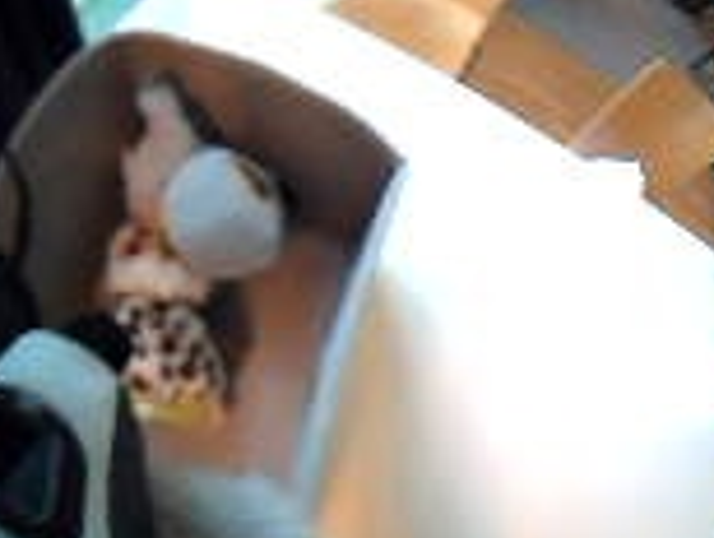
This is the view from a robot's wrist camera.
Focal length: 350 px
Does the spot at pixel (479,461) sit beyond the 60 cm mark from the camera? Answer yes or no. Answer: No
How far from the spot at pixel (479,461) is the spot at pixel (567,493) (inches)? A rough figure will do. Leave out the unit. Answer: 5
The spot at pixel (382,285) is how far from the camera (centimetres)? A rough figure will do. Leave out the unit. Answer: 35
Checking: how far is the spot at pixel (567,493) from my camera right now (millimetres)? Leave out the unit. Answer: 302
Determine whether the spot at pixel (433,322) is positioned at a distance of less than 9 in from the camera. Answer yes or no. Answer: No
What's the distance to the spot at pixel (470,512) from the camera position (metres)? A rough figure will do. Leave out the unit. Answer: 0.29
